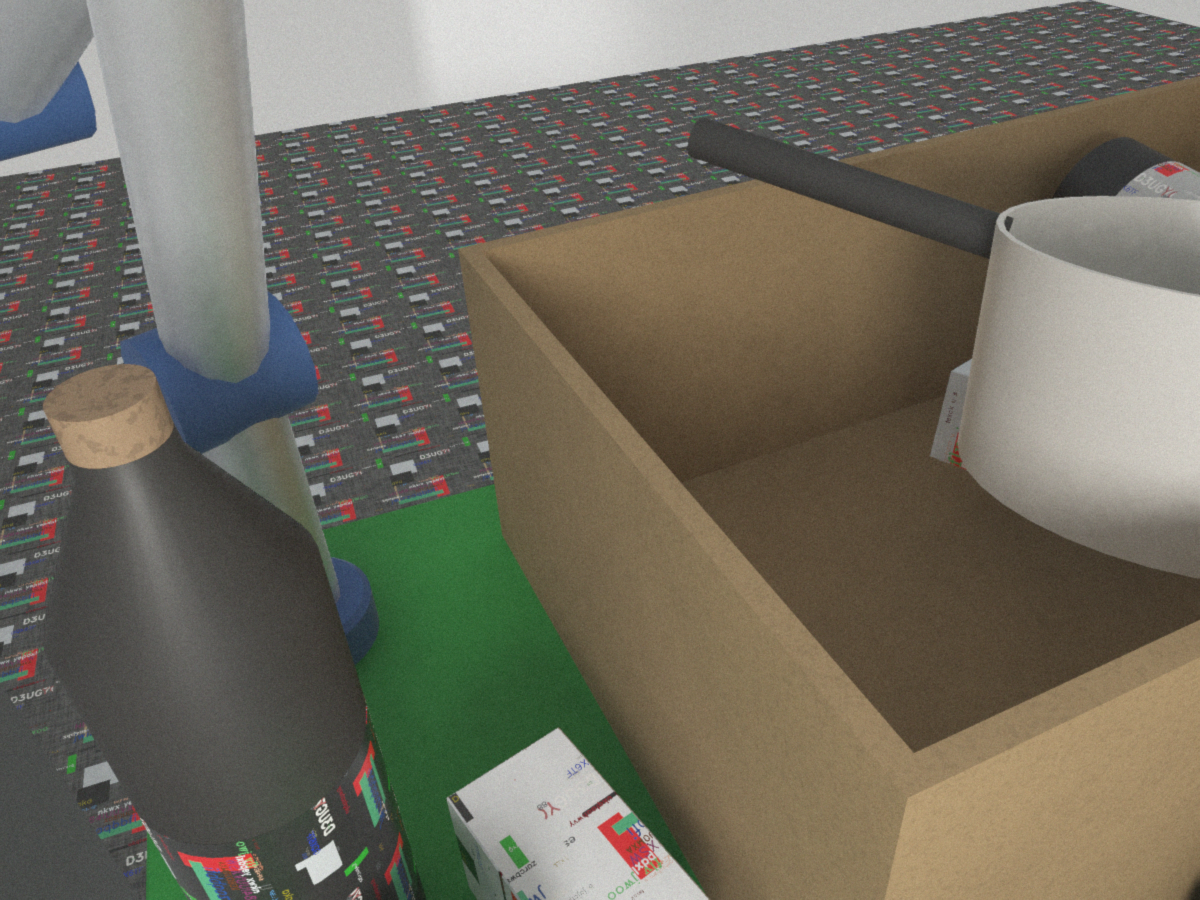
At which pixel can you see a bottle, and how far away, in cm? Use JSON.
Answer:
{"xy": [213, 663], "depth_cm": 28.8}

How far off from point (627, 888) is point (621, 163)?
147.98 inches

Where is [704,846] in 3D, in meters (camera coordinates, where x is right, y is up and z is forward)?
(0.048, -0.183, 0.445)

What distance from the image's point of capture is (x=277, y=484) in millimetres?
519

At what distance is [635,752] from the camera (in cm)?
51.3

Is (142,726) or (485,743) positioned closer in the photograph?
(142,726)

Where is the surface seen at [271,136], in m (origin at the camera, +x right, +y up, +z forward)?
(-1.513, 1.444, 4.439)

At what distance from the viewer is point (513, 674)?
1.912 feet

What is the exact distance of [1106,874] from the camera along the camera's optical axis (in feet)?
1.194

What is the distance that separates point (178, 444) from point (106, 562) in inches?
1.54

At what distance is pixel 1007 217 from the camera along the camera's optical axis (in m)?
0.468

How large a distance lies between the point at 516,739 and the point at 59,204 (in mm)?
4128

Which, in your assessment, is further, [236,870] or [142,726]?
[236,870]

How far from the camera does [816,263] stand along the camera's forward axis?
25.98 inches

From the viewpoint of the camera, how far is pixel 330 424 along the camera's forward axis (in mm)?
2493

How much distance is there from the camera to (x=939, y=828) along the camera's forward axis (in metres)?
0.276

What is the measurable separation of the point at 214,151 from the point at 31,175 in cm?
460.3

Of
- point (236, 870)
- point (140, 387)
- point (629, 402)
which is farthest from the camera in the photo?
point (629, 402)
